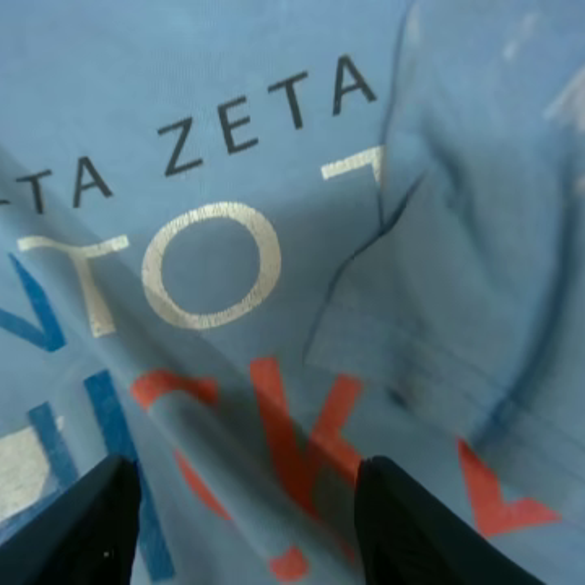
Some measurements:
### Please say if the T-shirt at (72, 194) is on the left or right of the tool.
left

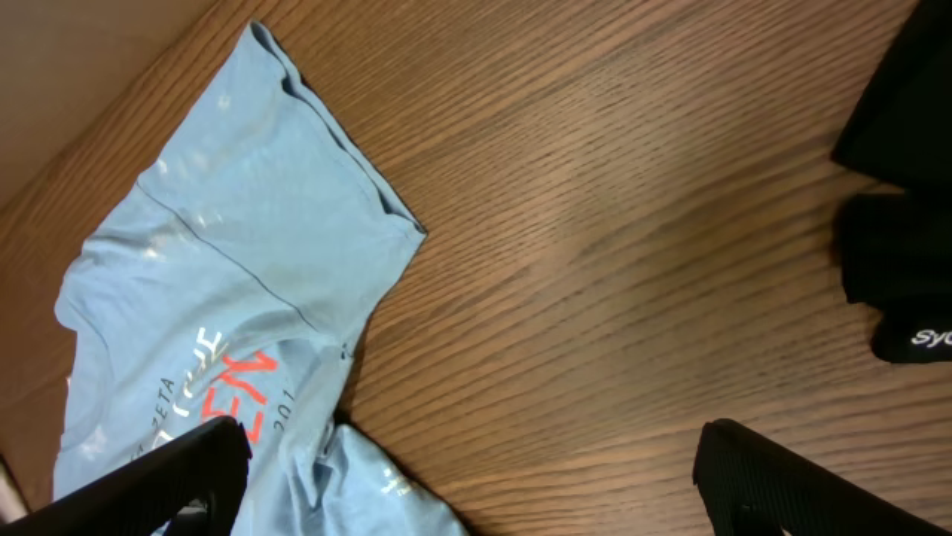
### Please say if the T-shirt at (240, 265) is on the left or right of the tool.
left

